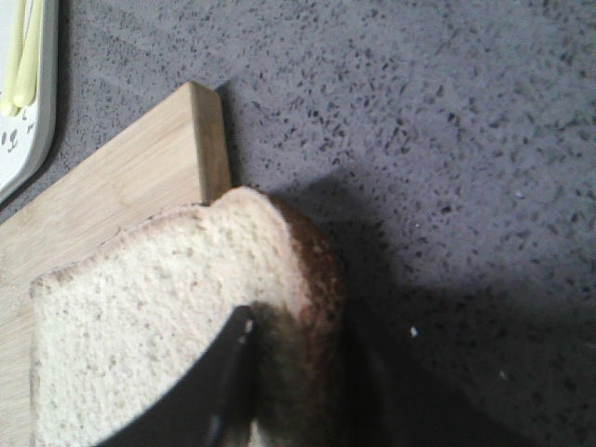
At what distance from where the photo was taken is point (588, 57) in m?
0.112

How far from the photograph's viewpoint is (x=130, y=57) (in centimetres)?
25.8

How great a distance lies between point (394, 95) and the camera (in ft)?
0.472

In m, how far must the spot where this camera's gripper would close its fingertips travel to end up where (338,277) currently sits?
0.018

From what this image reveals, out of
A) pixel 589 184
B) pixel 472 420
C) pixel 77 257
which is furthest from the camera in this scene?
pixel 77 257

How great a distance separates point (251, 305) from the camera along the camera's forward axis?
0.119 meters

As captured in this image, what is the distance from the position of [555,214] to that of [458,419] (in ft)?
0.215

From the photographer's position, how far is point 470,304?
117mm

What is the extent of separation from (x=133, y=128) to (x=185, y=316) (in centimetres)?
10.8

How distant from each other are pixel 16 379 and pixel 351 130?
0.688 feet

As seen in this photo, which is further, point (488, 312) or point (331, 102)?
point (331, 102)

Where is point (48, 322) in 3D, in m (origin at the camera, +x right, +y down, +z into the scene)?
(-0.098, 0.044, 0.183)

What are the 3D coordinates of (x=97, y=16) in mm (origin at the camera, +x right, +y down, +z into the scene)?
(-127, -126, 297)

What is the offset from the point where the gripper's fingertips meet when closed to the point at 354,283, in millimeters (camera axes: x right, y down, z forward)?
(15, -10, 23)

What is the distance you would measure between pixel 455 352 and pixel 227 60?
15.0 cm

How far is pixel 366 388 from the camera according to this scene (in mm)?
85

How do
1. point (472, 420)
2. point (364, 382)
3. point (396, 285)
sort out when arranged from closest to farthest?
point (472, 420)
point (364, 382)
point (396, 285)

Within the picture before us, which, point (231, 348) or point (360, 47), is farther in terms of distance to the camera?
point (360, 47)

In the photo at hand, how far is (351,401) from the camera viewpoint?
4.09 inches

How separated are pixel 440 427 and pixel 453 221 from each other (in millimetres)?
71

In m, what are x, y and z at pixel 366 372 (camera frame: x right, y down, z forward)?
(0.013, 0.029, 0.085)

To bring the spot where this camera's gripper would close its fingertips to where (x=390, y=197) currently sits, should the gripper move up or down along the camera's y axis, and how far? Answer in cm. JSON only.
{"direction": "up", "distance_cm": 3.6}

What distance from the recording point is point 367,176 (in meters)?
0.144

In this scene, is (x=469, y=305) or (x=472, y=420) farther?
(x=469, y=305)

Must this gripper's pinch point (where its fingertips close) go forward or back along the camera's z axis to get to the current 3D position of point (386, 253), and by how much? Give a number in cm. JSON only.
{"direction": "forward", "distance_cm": 1.8}

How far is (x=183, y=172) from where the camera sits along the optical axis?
0.584 feet
